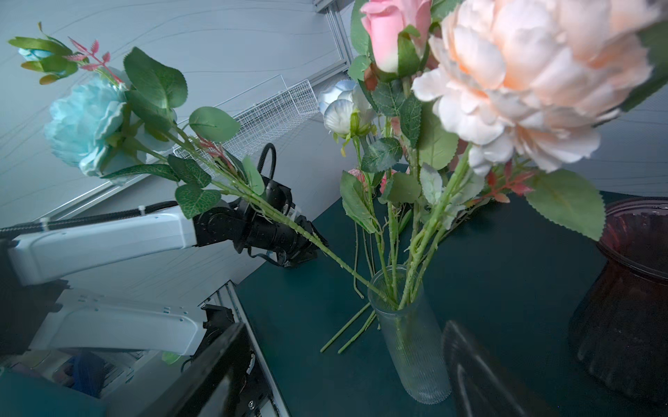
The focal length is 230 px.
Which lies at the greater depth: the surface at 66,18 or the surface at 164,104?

Probably the surface at 66,18.

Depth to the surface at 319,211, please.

Estimated at 0.930 metres.

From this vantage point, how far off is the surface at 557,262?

Its depth is about 0.439 metres.

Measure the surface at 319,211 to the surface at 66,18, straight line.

0.764 metres or so.

